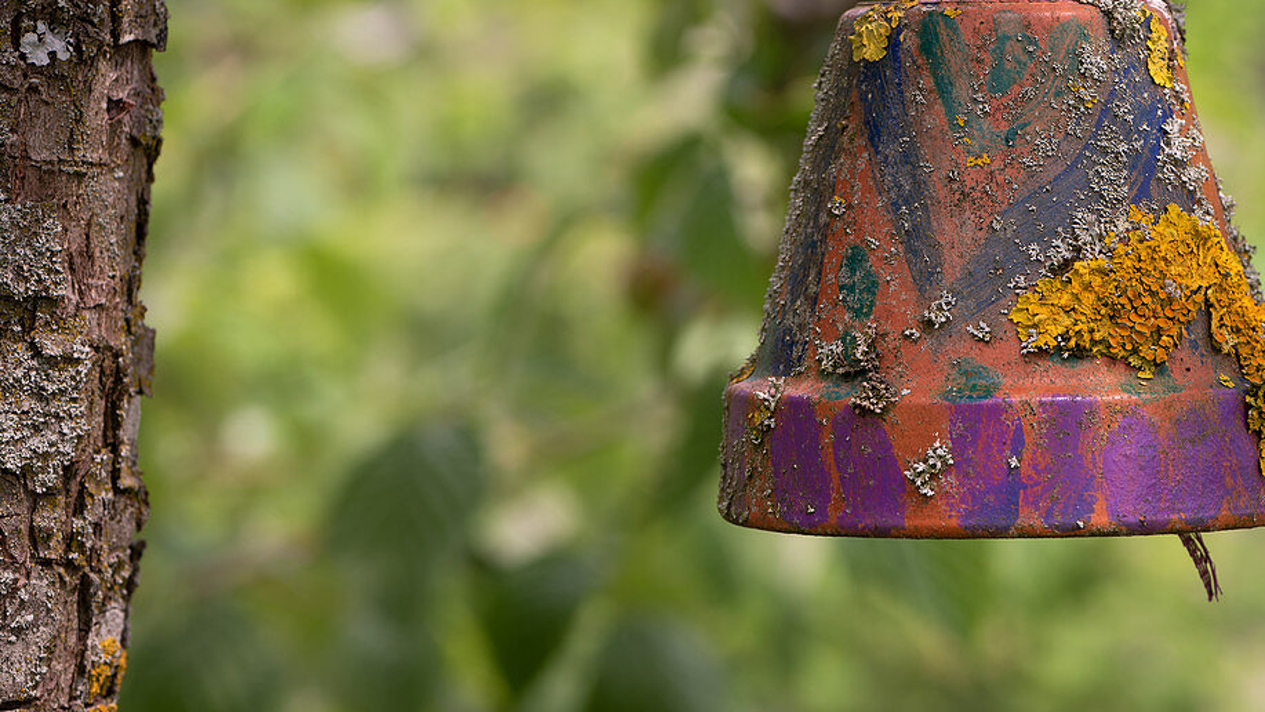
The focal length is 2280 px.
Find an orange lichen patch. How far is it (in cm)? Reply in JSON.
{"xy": [1162, 313], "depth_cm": 43.2}
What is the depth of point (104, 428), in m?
0.44
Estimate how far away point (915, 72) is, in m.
0.45
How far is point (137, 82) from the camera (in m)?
0.44
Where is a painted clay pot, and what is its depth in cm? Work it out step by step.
Position in the image: (1011, 293)
Edge pixels: (1006, 2), (1016, 534)
Apparent span = √((1016 − 1006)² + (534 − 2)²) = 532 px
Physical span ≈ 10.2 cm
Distance = focal length × physical span ÷ apparent span = 2280 × 10.2 ÷ 532 = 43.7 cm
